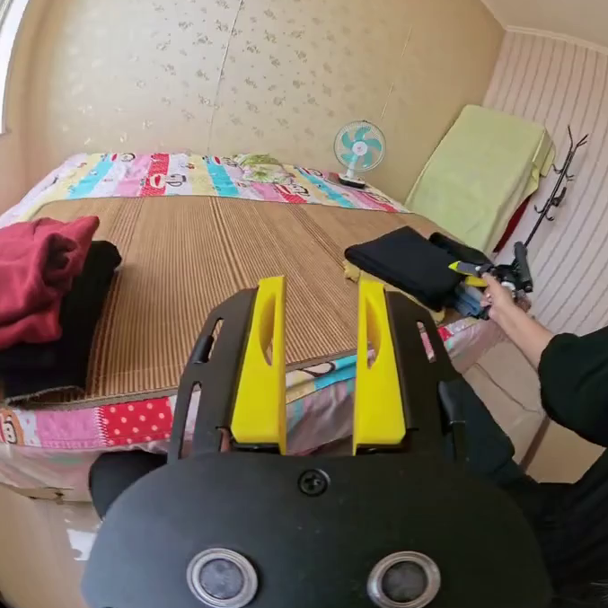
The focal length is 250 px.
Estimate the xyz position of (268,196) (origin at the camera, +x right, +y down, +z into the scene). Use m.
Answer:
(-0.178, -0.510, 1.139)

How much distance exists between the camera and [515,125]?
1377mm

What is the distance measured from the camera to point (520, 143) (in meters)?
1.39

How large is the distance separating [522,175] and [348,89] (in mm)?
1637

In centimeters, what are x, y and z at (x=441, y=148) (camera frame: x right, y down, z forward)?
(134.7, -153.3, 198.1)

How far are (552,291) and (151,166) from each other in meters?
3.28

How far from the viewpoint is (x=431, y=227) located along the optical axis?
4.459ft

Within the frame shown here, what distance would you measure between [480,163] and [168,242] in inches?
98.36

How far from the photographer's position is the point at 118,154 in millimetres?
1232

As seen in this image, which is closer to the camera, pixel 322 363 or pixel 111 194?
pixel 322 363

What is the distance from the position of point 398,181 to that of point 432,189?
14.18 inches

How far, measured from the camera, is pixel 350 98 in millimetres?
1513

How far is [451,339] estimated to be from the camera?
0.65 m

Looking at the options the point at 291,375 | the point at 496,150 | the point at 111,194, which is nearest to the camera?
the point at 291,375

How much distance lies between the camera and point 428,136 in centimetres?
193.1

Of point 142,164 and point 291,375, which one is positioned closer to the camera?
point 291,375

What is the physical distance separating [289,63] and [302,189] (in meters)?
0.96

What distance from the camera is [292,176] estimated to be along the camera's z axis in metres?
1.52

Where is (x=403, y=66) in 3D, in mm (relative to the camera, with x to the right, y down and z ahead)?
(777, -1939, 1388)

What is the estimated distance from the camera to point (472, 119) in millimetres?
1676

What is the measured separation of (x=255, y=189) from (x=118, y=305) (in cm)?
94.4

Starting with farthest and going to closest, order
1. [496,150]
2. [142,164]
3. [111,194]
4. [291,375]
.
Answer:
[496,150], [142,164], [111,194], [291,375]
